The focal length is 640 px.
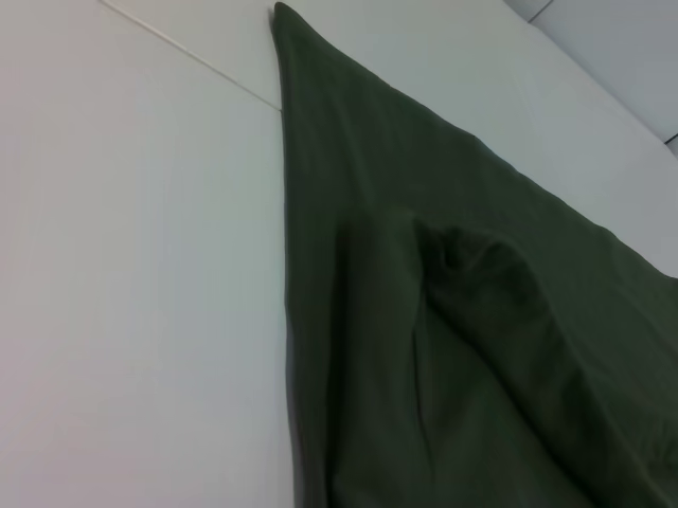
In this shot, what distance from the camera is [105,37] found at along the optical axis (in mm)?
285

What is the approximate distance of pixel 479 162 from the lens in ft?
1.615

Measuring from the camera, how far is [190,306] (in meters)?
0.230

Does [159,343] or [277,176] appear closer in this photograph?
[159,343]

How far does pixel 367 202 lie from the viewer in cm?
35.2

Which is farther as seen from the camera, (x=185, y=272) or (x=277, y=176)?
(x=277, y=176)

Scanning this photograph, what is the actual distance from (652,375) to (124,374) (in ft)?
1.317

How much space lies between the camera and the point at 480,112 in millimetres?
569

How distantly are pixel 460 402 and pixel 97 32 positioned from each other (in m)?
0.230

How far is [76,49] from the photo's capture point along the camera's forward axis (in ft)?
0.881

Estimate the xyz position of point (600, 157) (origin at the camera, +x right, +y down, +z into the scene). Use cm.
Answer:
(31.2, -11.8, 75.9)

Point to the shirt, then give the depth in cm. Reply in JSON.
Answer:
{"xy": [477, 319], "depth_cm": 32.0}

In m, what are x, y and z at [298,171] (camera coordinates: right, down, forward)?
(-0.017, -0.043, 0.325)

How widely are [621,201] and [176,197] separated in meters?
0.585

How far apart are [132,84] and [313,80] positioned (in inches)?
5.35

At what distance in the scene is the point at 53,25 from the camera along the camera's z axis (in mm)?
267

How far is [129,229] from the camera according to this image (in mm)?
232

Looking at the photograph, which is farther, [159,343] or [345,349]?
[345,349]
